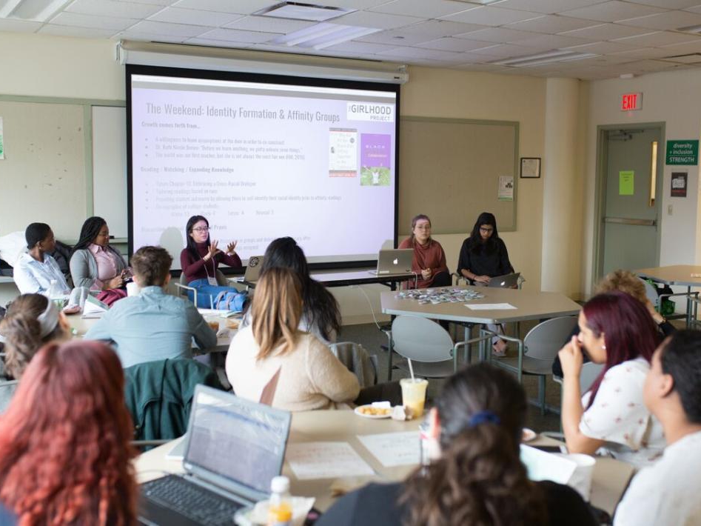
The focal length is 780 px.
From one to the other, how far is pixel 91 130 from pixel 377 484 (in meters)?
6.02

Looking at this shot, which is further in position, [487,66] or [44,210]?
[487,66]

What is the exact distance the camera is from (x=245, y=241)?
764cm

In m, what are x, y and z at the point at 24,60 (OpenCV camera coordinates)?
(-2.72, -1.69, 6.51)

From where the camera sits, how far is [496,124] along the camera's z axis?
365 inches

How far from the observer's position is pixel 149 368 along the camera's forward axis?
115 inches

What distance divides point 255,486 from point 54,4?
4674 mm

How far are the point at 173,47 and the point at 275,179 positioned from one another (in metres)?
1.57

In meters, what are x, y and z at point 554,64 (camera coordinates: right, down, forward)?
(2.20, -2.14, 8.41)

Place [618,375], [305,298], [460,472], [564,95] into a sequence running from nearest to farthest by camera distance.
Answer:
[460,472] < [618,375] < [305,298] < [564,95]

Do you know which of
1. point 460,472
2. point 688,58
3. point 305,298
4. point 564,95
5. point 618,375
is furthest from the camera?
point 564,95

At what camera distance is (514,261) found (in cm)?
965

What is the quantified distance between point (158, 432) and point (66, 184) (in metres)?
4.41

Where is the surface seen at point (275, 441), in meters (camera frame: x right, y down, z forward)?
(-0.19, 0.45, 1.98)

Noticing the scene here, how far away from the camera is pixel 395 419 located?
2697mm

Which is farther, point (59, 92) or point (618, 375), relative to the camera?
point (59, 92)

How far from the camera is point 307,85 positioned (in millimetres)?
7849

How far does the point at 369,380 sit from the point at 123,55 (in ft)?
14.3

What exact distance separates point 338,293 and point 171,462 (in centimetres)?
606

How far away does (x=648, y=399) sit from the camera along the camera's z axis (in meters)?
1.94

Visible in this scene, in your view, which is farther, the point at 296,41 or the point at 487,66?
the point at 487,66

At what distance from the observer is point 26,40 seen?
651cm

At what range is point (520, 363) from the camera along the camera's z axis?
469 cm
